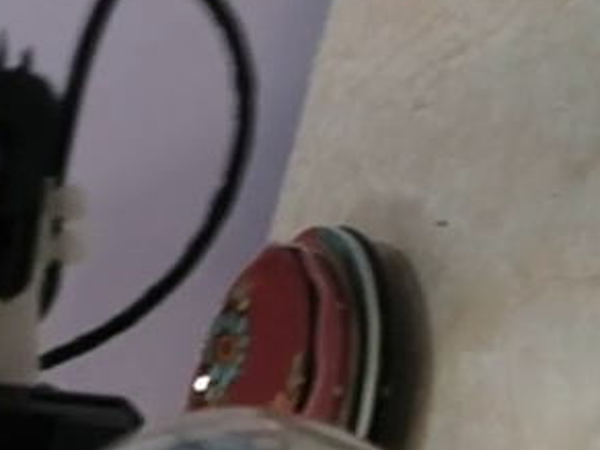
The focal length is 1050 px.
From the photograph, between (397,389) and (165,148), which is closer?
(397,389)

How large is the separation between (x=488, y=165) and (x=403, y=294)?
94 mm

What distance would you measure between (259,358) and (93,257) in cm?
24.3

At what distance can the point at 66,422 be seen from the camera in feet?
0.72

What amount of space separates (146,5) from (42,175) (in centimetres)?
64.8

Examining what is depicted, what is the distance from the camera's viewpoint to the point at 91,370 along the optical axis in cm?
81.6

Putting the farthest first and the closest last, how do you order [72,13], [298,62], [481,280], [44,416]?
[298,62] → [72,13] → [481,280] → [44,416]

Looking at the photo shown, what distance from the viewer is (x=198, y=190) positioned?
84.7cm

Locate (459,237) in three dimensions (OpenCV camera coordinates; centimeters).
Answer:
(8.7, 0.7, 57.2)

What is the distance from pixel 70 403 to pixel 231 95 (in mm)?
638

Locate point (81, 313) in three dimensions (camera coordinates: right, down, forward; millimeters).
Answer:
(-171, 71, 813)

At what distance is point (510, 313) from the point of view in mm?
510

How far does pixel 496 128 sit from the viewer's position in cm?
56.4

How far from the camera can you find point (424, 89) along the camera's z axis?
65.5cm

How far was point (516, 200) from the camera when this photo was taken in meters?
0.53

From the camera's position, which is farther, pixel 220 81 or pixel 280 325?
pixel 220 81

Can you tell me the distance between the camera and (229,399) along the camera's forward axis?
0.65 meters

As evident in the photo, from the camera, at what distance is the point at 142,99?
2.714 feet

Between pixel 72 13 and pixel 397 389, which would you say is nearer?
pixel 397 389

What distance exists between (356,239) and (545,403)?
0.591 ft

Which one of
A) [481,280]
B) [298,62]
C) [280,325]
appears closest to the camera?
[481,280]

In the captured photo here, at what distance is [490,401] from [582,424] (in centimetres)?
7.1

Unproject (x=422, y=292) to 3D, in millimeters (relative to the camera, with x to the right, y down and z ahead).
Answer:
(69, 38, 592)
